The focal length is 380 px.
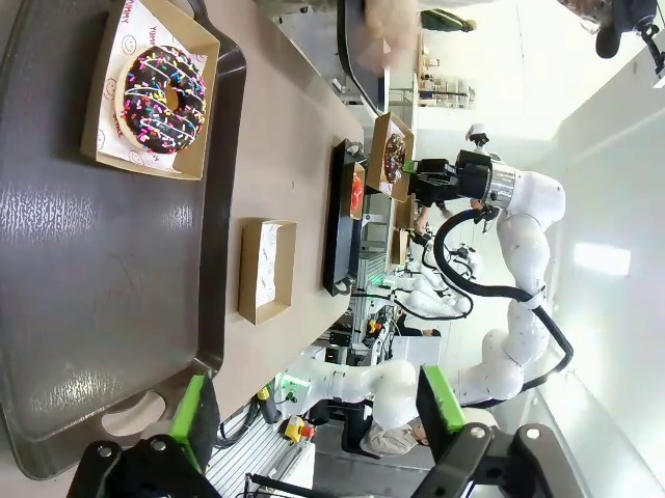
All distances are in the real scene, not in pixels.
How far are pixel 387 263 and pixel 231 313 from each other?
8.691 feet

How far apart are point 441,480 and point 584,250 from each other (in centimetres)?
394.5

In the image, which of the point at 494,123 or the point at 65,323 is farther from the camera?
the point at 494,123

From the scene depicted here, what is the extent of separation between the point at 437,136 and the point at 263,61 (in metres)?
4.145

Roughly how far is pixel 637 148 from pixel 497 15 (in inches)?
115.46

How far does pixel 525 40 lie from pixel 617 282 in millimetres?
3312

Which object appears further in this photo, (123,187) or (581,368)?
(581,368)

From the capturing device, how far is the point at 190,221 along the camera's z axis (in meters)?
0.394

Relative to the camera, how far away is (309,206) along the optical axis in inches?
30.64

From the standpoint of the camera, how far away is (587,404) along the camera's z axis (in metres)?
2.493

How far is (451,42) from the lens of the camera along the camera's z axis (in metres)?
4.118

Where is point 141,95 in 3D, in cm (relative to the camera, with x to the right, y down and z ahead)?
(-13.8, -12.1, 24.3)

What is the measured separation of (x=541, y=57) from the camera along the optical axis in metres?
3.764

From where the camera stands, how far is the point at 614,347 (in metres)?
2.285

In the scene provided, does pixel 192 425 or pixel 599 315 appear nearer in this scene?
pixel 192 425

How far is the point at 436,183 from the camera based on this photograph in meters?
0.689

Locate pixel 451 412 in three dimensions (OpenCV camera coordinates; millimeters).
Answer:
(40, 50, 110)

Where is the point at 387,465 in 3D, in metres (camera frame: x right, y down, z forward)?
(0.721, 2.443, 3.914)

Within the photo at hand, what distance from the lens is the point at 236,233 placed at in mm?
505

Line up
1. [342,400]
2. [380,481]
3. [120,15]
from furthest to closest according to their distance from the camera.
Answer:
1. [380,481]
2. [342,400]
3. [120,15]

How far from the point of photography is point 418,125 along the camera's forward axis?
428.2 cm

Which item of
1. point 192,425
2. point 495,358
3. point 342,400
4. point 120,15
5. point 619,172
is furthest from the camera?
point 619,172

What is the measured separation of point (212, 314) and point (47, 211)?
0.796ft
